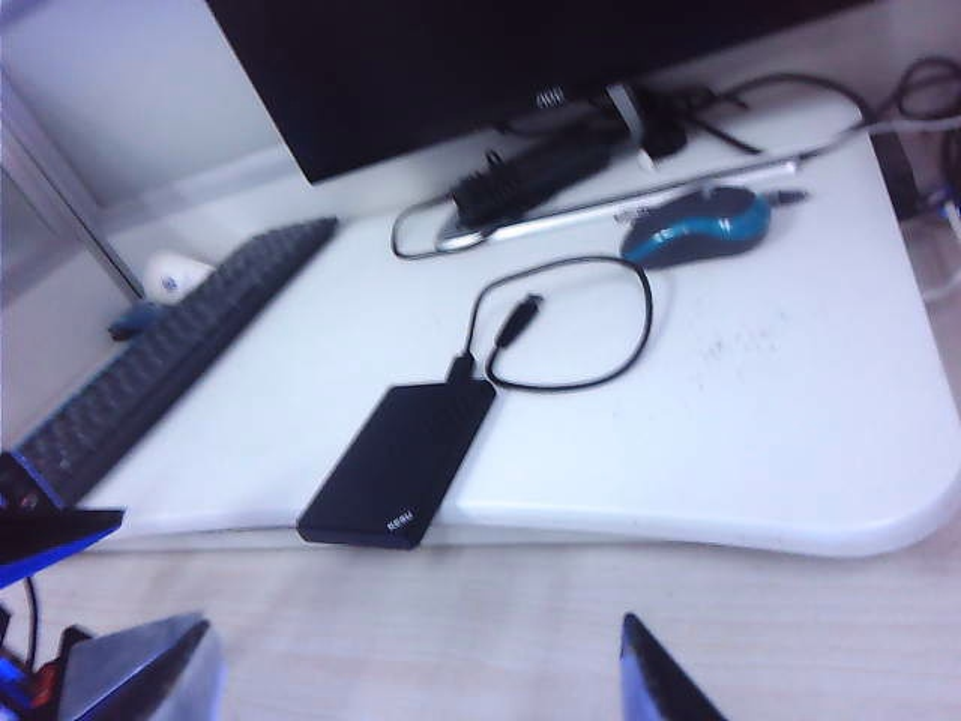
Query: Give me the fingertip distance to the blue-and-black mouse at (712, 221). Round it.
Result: Approximately 15 in
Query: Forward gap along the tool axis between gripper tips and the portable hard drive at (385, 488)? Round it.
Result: Approximately 9 in
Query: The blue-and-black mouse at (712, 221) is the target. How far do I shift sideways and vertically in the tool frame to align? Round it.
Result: Right 6 in; down 3 in
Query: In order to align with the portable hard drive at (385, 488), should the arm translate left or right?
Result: Left
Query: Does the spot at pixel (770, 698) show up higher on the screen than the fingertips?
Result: No
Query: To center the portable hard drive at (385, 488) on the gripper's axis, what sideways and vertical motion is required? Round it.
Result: Left 2 in; down 7 in
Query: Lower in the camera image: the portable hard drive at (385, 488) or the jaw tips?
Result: The jaw tips
